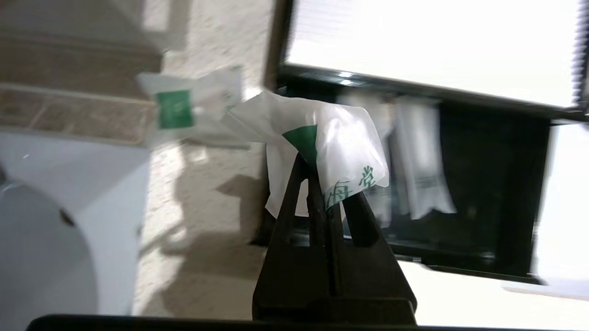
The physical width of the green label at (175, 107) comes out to 1 inch.
